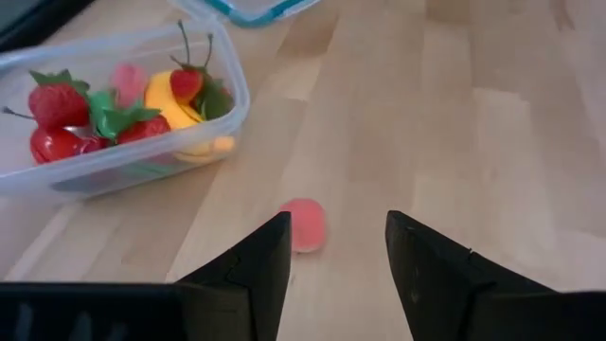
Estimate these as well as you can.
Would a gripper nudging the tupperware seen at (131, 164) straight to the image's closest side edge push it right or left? Left
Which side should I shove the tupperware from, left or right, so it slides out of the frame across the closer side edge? Right
